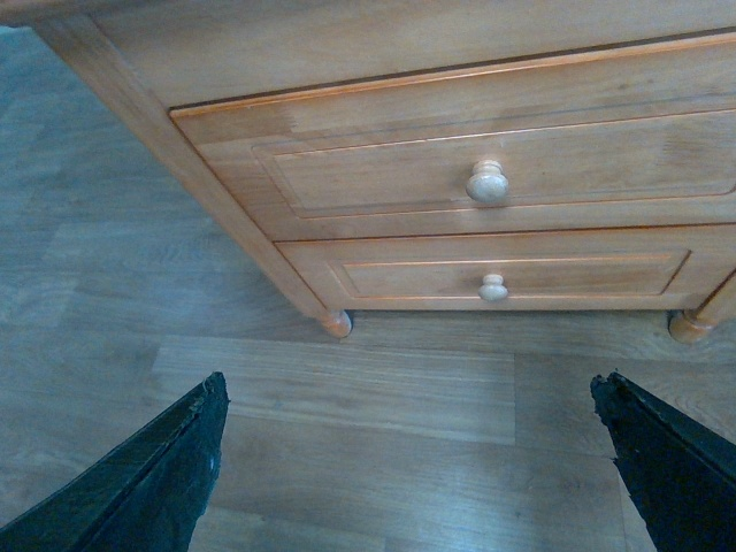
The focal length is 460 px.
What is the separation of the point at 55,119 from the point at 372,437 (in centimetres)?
110.0

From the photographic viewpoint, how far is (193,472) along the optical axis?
0.083m

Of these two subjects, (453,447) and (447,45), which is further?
(453,447)

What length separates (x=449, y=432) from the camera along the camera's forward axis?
0.529 metres

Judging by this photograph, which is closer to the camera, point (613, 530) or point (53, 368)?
point (613, 530)

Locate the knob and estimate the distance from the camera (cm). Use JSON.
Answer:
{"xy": [489, 183], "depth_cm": 26.6}

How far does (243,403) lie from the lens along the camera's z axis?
24.33 inches

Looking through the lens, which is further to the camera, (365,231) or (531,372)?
(531,372)

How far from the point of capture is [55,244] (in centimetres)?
88.1

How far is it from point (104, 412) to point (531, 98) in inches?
27.92

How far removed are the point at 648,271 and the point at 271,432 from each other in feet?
1.508

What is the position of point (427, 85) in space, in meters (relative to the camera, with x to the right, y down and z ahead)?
(0.030, -0.100, 0.233)

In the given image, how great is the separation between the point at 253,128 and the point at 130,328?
0.581m

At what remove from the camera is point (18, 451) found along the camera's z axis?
68.1 cm

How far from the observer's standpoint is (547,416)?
0.509 metres

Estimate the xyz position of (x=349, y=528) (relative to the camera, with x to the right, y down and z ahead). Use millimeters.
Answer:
(-22, 276, 509)

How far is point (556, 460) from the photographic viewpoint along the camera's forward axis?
1.595 feet

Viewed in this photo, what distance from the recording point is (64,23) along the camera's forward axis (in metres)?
0.226
